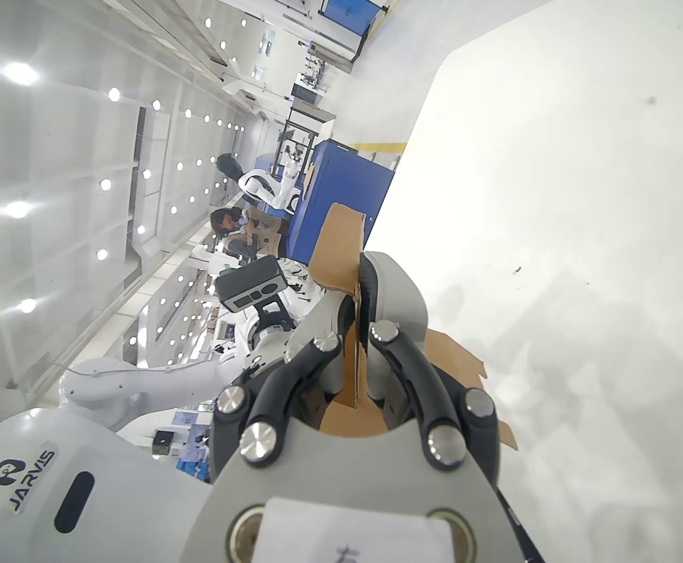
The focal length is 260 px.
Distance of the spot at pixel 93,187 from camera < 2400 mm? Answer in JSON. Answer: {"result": false}
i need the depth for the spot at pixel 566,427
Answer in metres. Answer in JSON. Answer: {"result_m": 0.227}
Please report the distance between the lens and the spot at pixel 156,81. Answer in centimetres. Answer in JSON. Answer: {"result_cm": 420.5}
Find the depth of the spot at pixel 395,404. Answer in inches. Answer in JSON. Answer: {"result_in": 3.3}
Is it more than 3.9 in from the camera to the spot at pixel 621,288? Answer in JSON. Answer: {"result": true}
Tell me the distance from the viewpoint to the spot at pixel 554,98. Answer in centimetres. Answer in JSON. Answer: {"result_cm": 31.7}
